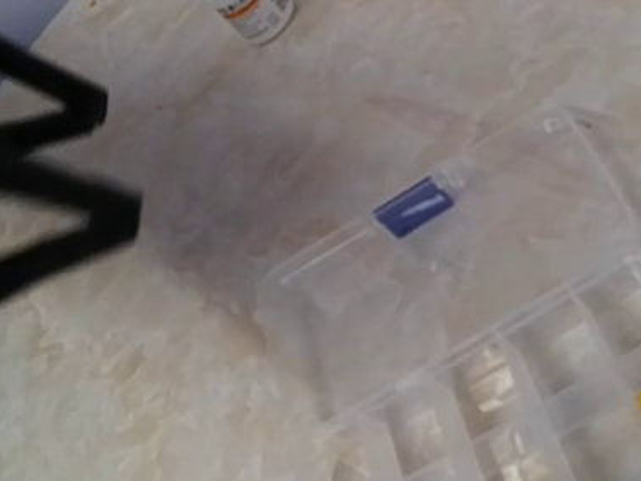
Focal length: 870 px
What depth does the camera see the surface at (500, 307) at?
Its depth is about 27.7 cm.
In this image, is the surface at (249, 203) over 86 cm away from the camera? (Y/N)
N
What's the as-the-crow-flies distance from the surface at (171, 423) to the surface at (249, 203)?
Around 10.4 cm, point to point.
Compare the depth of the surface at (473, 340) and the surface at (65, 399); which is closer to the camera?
Closer: the surface at (473, 340)
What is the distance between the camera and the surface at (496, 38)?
About 34.8 cm from the camera.
